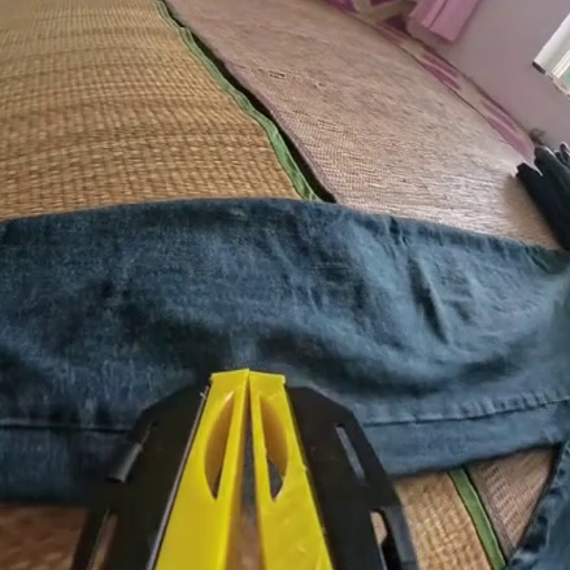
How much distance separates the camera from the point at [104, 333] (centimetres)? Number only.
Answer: 27.3
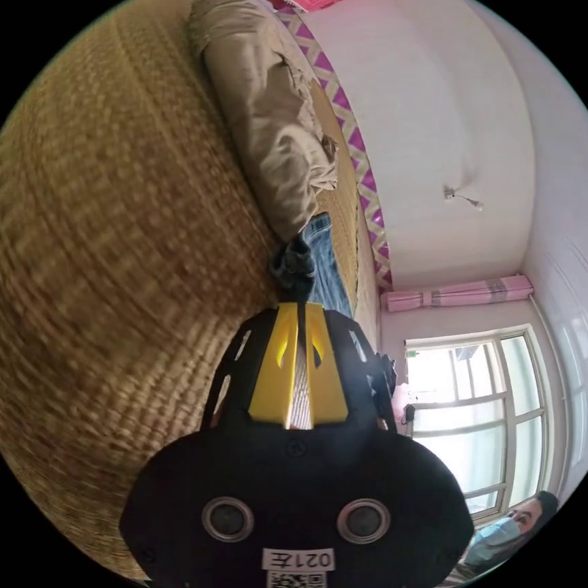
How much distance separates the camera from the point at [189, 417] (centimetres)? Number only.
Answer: 12.3
